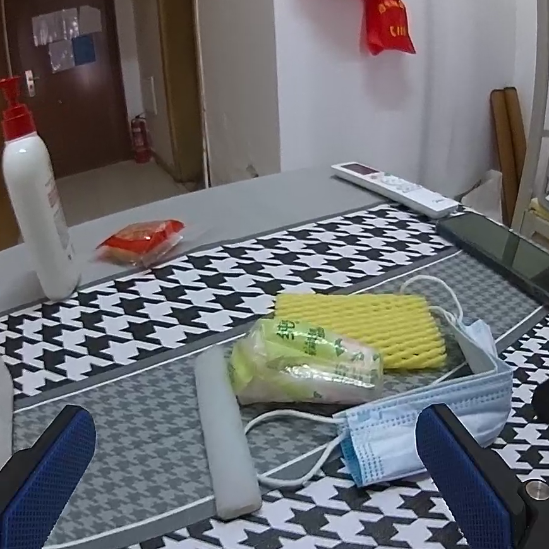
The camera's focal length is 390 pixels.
Q: If someone looked at this image through the back of the sheet, on which side of the translucent white rectangular foam strip would they see the red snack packet @ <141, 240>, right or left?
A: right
Q: Keeping the translucent white rectangular foam strip visible while masking the red snack packet @ <141, 240>, from which side of the image should a card slide in: left or right?
A: left
Q: To touch the green-and-yellow plastic tissue pack, would the camera have to travel farther than the red snack packet @ <141, 240> is from it?
A: no
Q: Does a band rising from the image's bottom edge touch the red snack packet @ <141, 240> before it touches the translucent white rectangular foam strip?
A: no
Q: If this picture were rotated 90 degrees clockwise, which of the translucent white rectangular foam strip or the red snack packet @ <141, 240> would be further left?
A: the translucent white rectangular foam strip
